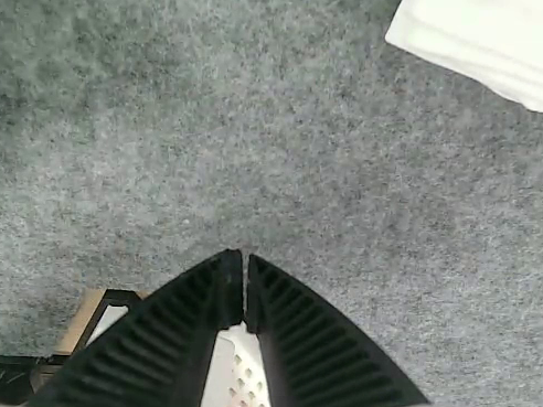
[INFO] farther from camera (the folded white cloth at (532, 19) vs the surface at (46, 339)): The surface at (46, 339)
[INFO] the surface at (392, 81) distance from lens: 18.0 cm
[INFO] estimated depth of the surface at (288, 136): 19.5 cm
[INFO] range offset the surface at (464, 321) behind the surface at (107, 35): 6.3 cm
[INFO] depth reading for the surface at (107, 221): 22.3 cm
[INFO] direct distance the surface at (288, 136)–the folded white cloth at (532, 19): 9.1 cm
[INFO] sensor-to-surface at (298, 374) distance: 9.2 cm
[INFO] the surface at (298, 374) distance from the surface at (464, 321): 17.5 cm
